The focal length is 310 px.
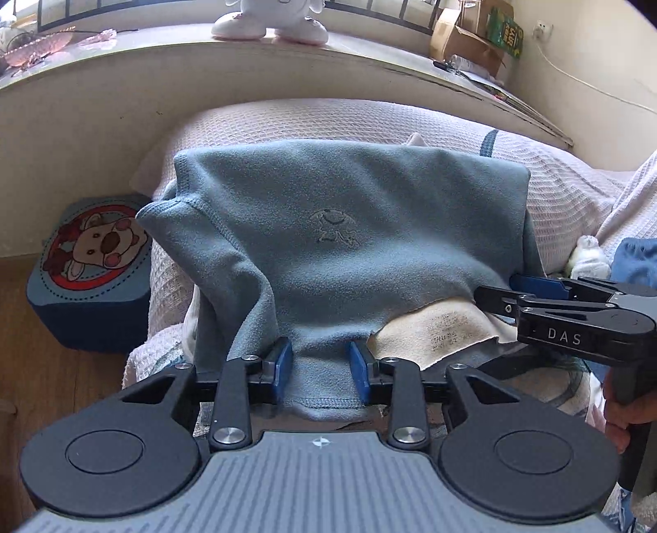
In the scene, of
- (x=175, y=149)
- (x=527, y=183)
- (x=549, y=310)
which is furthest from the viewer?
(x=175, y=149)

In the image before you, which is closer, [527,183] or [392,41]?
[527,183]

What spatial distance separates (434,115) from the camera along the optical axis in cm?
38.3

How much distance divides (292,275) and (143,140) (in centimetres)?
45.7

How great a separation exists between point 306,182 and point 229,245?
6.3cm

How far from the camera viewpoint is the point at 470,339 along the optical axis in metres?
0.178

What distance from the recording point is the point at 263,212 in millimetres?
157

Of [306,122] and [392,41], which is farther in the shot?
[392,41]

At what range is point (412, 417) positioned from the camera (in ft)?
0.222

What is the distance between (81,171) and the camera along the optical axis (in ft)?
1.394

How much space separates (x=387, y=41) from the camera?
2.605ft

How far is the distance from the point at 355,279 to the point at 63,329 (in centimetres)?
49.7

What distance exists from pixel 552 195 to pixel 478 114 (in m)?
0.290

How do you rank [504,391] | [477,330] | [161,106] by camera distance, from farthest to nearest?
[161,106], [477,330], [504,391]

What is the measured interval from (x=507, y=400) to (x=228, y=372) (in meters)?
0.087

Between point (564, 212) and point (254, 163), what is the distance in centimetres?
43.2

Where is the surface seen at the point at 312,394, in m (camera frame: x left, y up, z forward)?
(0.003, -0.057, 0.139)

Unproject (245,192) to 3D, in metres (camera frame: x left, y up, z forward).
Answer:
(0.038, 0.043, 0.155)

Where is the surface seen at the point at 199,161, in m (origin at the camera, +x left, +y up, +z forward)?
(0.064, 0.060, 0.148)

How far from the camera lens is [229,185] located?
0.151 meters

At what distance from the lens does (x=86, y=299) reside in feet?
1.139

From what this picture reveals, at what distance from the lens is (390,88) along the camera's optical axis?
1.495 feet

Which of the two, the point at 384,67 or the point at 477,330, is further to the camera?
the point at 384,67
